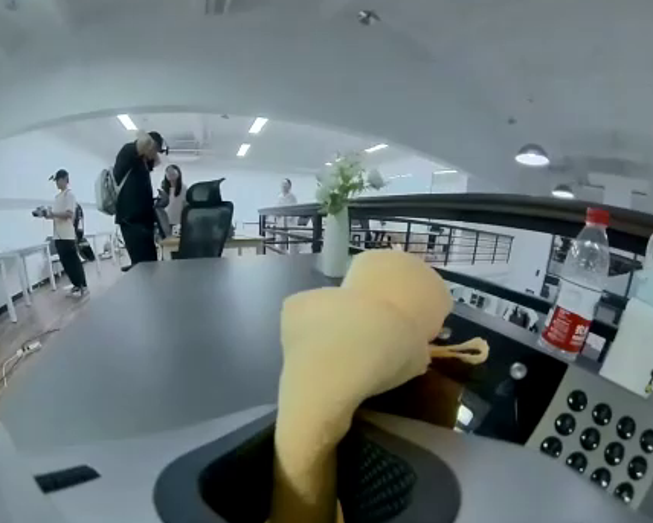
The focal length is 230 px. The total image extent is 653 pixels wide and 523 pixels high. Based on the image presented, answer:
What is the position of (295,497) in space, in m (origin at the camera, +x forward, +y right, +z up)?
(0.058, -0.010, -0.085)

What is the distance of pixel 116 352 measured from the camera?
0.214 m

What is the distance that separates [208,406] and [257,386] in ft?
0.170

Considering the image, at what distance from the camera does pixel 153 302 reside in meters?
0.386

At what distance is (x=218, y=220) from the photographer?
4.116 ft

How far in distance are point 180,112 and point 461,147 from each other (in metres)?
4.243

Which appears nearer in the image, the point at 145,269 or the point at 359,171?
the point at 359,171

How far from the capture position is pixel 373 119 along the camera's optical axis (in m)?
2.946

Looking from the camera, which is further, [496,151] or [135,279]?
[496,151]

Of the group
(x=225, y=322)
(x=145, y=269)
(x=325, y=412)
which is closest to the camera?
(x=325, y=412)

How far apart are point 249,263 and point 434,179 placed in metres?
5.748

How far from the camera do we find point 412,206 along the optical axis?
0.719 metres

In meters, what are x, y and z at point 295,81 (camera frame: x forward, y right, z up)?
(2.377, -0.334, 2.132)

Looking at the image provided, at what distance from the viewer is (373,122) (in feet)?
9.741

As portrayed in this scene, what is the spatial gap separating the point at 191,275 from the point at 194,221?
0.916 metres

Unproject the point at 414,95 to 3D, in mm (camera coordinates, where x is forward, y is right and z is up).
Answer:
(2902, 1266, 2406)

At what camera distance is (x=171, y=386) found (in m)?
0.181

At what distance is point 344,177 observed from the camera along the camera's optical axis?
53.2 cm

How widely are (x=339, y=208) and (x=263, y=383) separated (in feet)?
1.523

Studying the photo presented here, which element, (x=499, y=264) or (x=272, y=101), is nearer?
(x=272, y=101)

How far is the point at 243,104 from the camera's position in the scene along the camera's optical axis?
2288mm

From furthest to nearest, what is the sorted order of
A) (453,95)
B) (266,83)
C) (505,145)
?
(505,145) → (453,95) → (266,83)

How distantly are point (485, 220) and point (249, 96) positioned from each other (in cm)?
278.1
